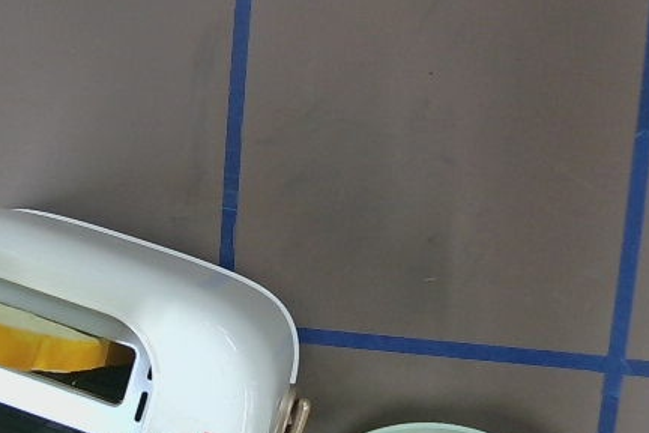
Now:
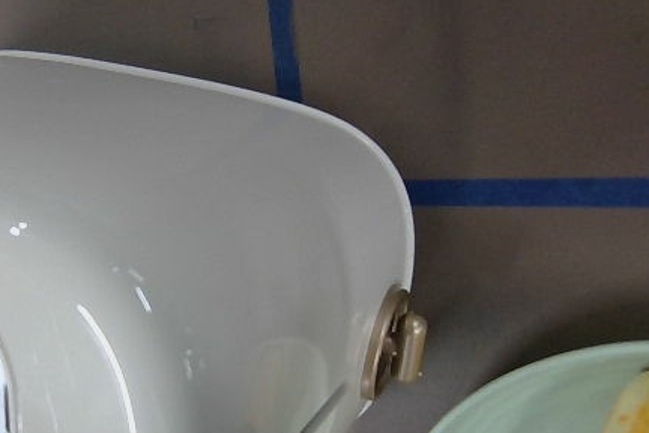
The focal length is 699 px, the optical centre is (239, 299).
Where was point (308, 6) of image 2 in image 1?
[245, 222]
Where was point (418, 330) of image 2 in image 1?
[306, 407]
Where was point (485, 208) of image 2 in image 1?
[334, 347]
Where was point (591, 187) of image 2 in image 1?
[389, 340]
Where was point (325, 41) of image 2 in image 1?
[252, 243]
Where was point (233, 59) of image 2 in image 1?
[193, 243]
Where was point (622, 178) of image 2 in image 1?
[404, 337]
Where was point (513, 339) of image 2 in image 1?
[344, 426]
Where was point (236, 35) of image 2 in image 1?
[198, 230]
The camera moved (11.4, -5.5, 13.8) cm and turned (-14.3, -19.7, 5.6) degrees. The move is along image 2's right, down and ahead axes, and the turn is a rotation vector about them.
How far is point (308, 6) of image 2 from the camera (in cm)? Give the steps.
Match in image 1: (245, 222)
Lens distortion: small
With the camera's turn undone = (245, 222) rotated by (14.3, 19.7, -5.6) degrees = (487, 10)
Disparity in x = 487 - 308 = 179 px
Pixels from centre = 487 - 239 = 248 px
Depth = (focal length * move right - pixels from centre * move ahead) / disparity = (699 * 11.4 - 248 * 13.8) / 179 = (7968.6 - 3422.4) / 179 = 4546.2 / 179 = 25.4 cm
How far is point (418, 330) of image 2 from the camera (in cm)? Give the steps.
Match in image 1: (306, 407)
Lens distortion: small
With the camera's turn undone = (306, 407) rotated by (14.3, 19.7, -5.6) degrees = (570, 212)
Disparity in x = 570 - 418 = 152 px
Pixels from centre = 570 - 239 = 331 px
Depth = (focal length * move right - pixels from centre * move ahead) / disparity = (699 * 11.4 - 331 * 13.8) / 152 = (7968.6 - 4567.8) / 152 = 3400.8 / 152 = 22.4 cm
